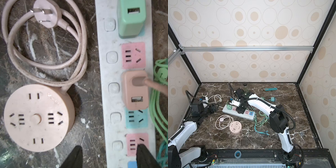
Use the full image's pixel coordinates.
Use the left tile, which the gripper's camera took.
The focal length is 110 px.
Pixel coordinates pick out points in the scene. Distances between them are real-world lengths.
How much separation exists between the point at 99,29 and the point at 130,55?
5.5cm

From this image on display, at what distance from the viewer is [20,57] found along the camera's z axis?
217mm

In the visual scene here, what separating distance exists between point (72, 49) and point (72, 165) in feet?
0.539

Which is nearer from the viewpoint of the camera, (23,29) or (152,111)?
(152,111)

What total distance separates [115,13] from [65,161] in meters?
0.166

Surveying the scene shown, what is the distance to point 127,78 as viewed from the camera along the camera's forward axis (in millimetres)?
113

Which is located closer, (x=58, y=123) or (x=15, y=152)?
(x=58, y=123)

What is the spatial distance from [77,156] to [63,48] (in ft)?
0.535

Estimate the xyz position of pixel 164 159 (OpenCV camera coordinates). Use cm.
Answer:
(12.5, 11.2, 15.4)

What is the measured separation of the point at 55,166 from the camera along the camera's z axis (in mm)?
228

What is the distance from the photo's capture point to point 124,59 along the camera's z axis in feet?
0.510

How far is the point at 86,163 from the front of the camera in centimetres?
21.4

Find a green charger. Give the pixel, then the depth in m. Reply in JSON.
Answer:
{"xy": [131, 14], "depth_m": 0.108}

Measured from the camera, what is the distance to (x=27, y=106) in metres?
0.196

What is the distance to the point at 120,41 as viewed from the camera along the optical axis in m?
0.155

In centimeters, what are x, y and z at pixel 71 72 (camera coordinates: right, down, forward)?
(-1.8, -1.8, 20.6)

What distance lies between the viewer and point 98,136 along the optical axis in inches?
8.05

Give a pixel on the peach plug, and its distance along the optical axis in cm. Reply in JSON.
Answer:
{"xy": [135, 90], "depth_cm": 11.2}
